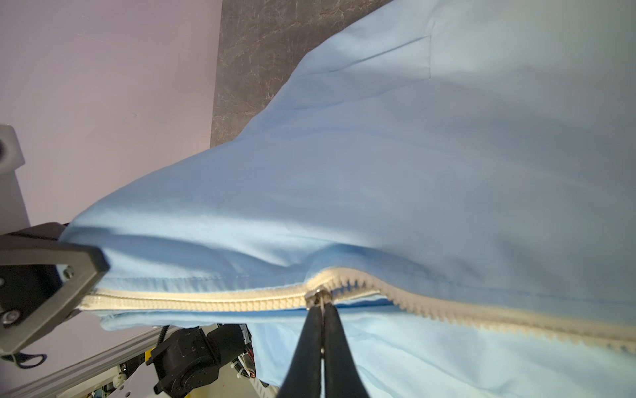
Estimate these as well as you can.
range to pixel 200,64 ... 51.0 cm
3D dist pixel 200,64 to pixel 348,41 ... 45.4 cm
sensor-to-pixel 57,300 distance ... 12.7 cm
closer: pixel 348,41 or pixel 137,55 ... Pixel 348,41
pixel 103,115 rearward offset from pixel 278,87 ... 8.5 cm
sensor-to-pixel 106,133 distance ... 43.7 cm
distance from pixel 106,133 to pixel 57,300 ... 44.5 cm
